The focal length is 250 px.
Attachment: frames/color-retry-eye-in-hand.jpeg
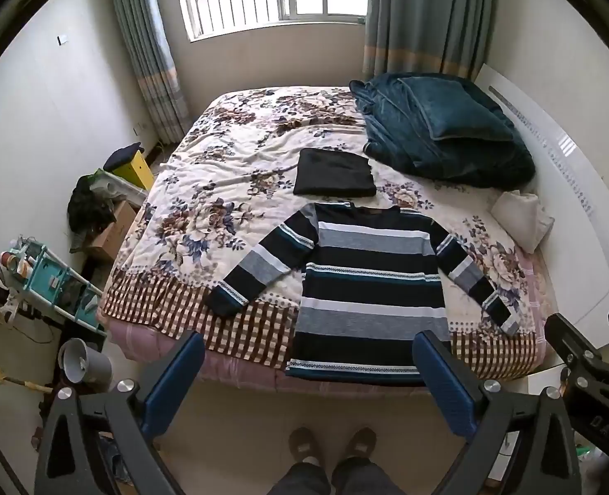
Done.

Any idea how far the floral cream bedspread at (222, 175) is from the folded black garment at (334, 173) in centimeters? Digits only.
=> 46
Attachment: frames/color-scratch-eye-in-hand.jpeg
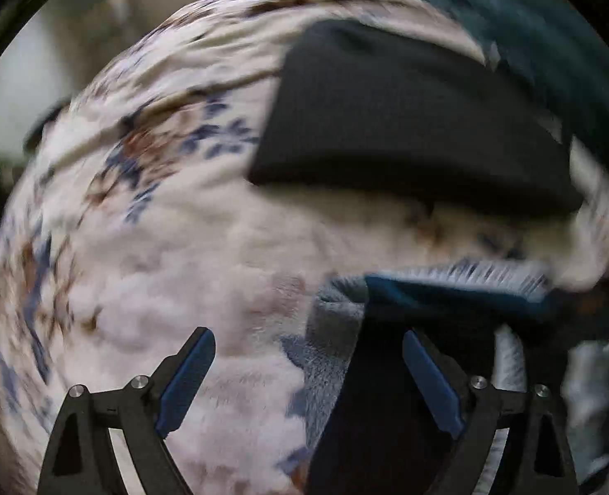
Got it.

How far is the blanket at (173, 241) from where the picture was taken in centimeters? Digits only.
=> 16
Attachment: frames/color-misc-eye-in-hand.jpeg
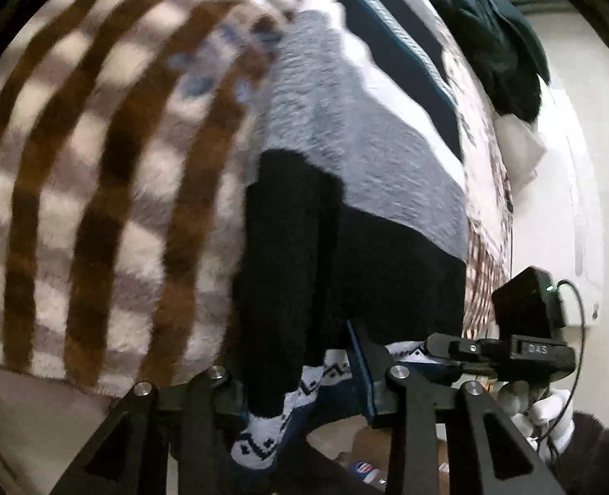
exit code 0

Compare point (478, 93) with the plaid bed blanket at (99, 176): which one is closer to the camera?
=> plaid bed blanket at (99, 176)
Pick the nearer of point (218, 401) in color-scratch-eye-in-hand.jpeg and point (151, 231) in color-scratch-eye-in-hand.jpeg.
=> point (218, 401) in color-scratch-eye-in-hand.jpeg
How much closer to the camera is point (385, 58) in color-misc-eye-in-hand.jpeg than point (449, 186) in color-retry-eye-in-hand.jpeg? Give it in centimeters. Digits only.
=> 78
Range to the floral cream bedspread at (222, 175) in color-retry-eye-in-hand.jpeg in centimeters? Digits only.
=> 100
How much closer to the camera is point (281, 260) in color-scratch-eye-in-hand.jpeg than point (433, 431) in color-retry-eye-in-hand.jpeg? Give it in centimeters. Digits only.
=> 61
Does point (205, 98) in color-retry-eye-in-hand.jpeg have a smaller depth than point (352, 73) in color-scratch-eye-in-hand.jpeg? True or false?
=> false
